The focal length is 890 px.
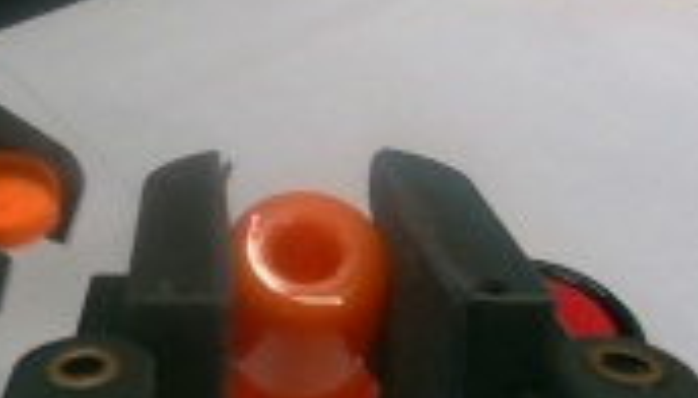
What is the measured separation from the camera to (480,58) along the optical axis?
0.429m

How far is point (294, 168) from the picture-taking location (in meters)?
0.365

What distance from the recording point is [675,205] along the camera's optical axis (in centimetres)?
32.5

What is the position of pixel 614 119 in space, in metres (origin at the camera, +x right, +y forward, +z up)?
(0.105, 0.374, 0.032)

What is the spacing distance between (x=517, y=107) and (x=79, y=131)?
0.199 m

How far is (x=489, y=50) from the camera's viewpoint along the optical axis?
433mm

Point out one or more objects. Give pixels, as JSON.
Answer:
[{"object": "small orange bottle", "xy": [302, 322]}]

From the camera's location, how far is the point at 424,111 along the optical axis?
0.394 meters

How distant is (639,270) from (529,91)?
123 millimetres

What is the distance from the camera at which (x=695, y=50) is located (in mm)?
416

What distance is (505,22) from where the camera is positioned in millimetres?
458

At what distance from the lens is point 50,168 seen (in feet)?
0.648

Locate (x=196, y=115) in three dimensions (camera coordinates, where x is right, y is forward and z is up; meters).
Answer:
(-0.072, 0.408, 0.039)
